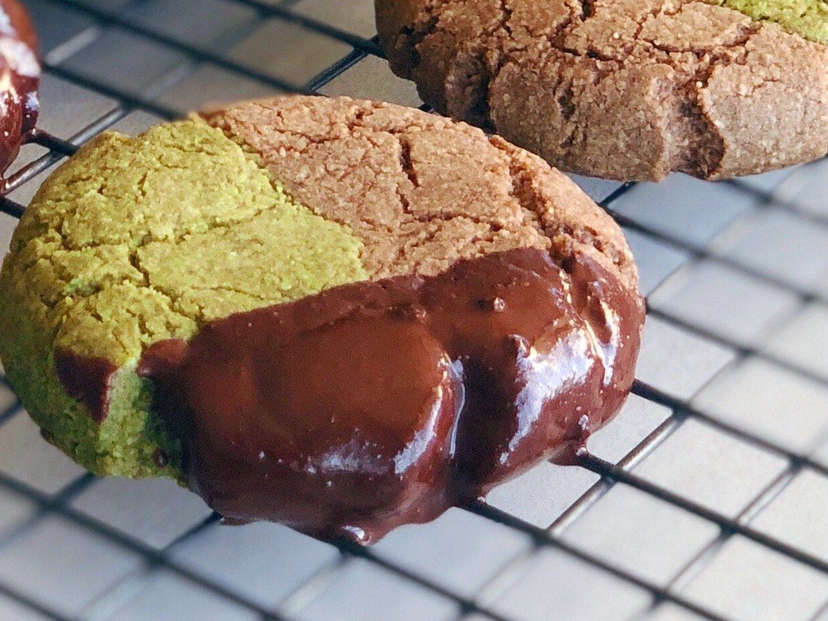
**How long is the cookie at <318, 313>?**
Estimated 63mm.

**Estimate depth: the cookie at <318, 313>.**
Roughly 295mm.

